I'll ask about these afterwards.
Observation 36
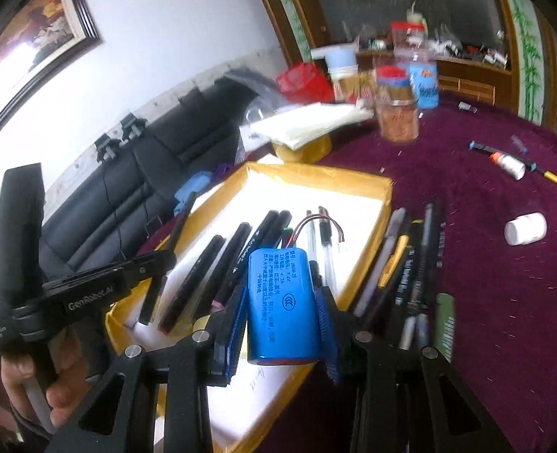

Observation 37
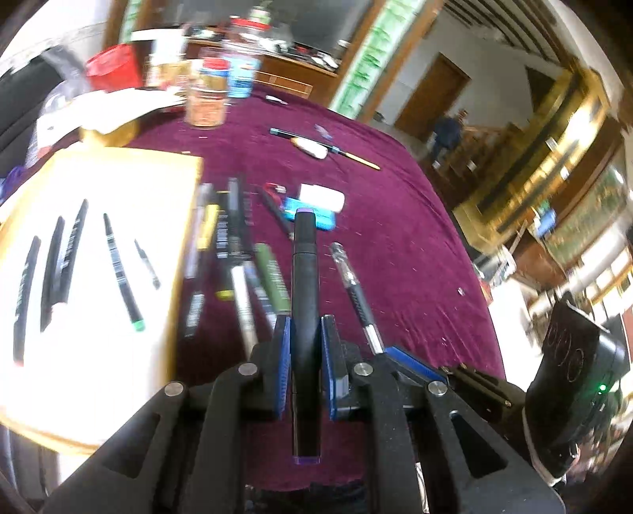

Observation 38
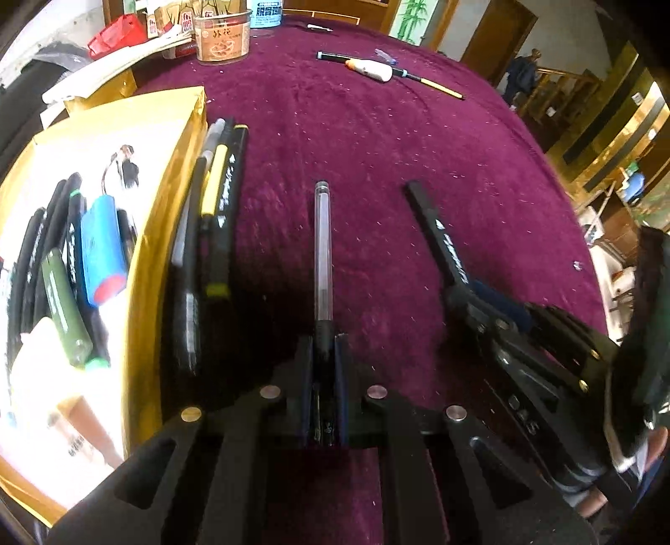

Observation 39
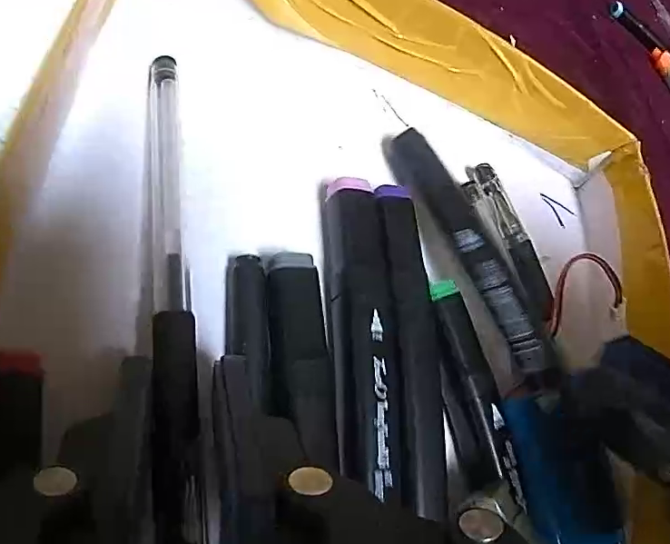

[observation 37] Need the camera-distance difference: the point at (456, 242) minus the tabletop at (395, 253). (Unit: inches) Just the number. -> 4.9
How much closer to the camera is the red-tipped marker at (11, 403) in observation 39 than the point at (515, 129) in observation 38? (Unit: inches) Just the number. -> 10.1
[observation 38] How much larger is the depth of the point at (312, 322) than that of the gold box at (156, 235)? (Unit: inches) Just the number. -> 1.3
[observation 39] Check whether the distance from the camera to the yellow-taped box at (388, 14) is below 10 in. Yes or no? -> yes
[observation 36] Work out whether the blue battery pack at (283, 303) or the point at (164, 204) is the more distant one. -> point at (164, 204)
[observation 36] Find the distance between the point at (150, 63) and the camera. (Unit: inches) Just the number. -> 37.1
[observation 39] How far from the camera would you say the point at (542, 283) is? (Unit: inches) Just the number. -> 7.8
